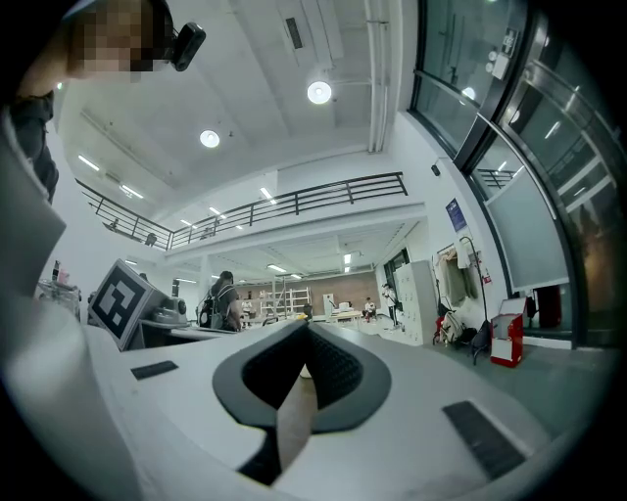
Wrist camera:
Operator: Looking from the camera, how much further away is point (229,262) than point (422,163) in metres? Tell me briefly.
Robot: Close to 2.37 m.
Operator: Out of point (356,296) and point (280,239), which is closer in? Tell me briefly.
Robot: Point (280,239), by the look of it.
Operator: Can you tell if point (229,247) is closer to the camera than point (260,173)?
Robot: Yep.
